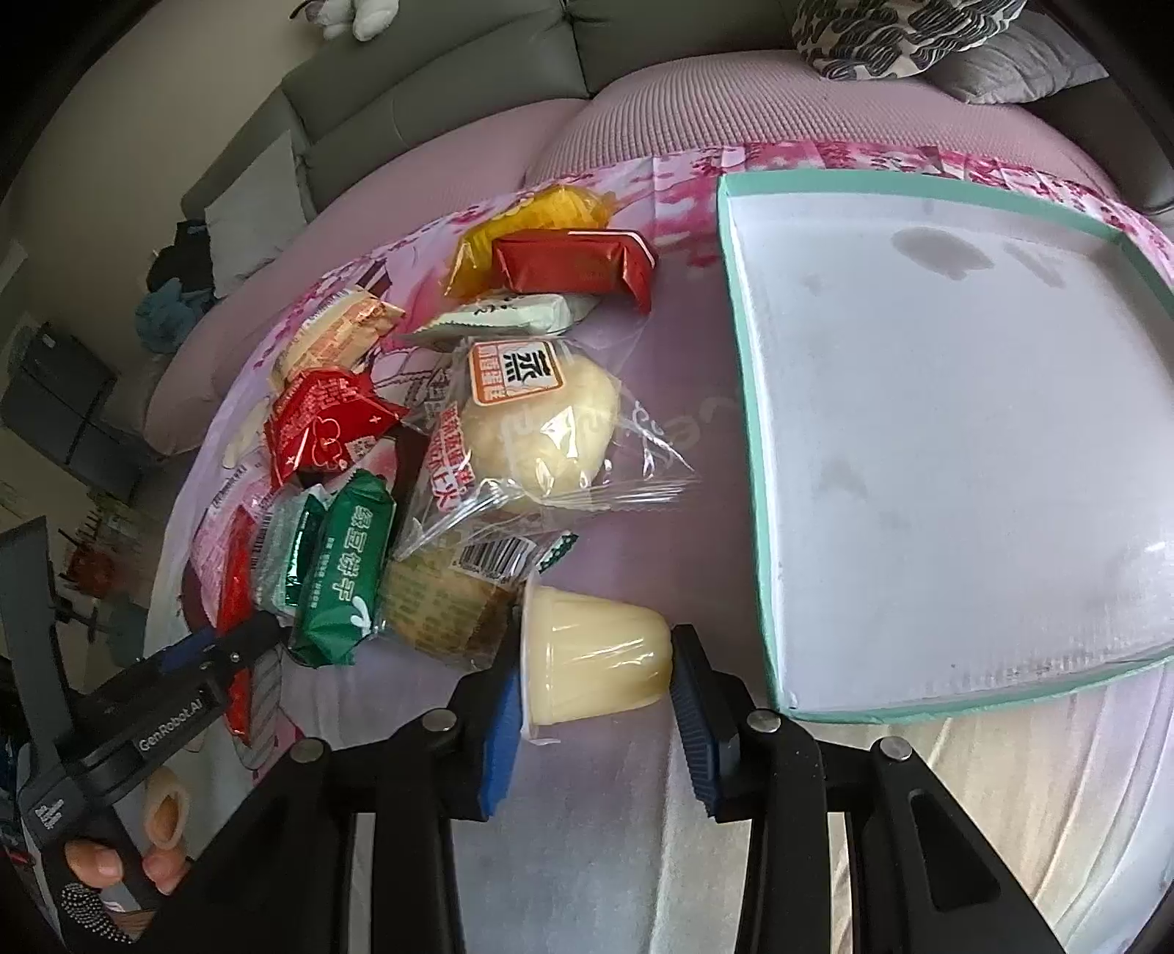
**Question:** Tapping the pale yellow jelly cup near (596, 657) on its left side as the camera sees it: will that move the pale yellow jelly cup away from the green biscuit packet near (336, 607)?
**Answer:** yes

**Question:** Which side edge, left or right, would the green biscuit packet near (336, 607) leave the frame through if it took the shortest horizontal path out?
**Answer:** left

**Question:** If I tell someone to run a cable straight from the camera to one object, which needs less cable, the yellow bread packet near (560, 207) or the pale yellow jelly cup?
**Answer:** the pale yellow jelly cup

